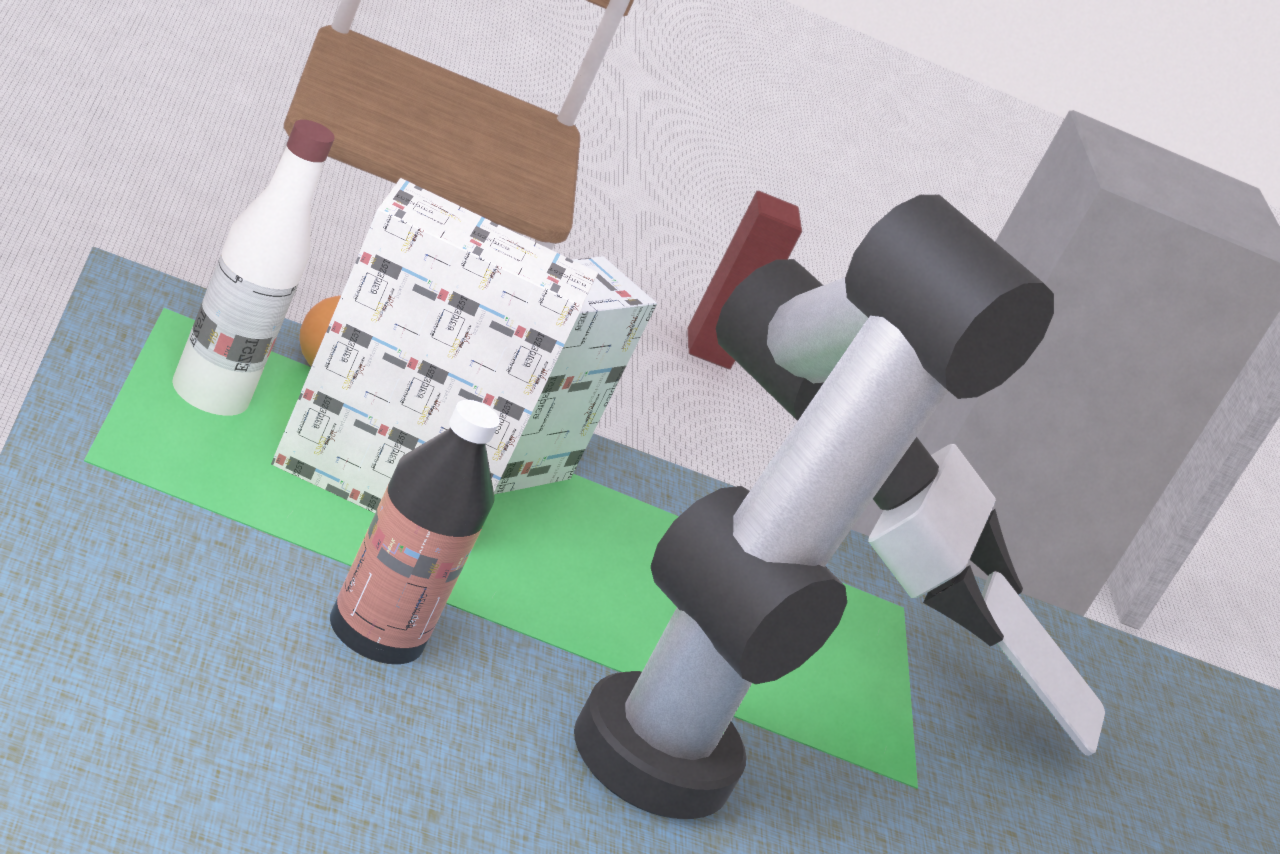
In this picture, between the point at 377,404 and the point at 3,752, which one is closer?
the point at 3,752

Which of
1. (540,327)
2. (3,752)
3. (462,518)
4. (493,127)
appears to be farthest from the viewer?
(493,127)

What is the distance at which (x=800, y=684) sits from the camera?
180.9 cm

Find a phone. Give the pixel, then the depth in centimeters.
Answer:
[1044,665], 185.7 centimeters

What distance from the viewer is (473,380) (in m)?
1.70

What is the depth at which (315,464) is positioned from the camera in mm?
1748

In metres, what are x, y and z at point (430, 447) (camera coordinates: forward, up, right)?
(1.563, -0.013, -0.137)

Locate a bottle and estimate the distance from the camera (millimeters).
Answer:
(254,282), 1724 millimeters

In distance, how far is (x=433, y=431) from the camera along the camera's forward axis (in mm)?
1720

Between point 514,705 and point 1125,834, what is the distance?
20.03 inches

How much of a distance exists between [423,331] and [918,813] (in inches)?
19.62

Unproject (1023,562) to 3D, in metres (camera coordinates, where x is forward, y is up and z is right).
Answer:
(3.185, -0.180, 0.510)

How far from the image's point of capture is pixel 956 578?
180.2 centimetres

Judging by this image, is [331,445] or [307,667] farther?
[331,445]

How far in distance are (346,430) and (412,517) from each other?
0.19 metres

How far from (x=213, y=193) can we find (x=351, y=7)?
0.57m

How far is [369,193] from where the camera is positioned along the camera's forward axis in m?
4.37

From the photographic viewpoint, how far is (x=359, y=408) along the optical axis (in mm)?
1722

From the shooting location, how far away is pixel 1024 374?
3.04 metres
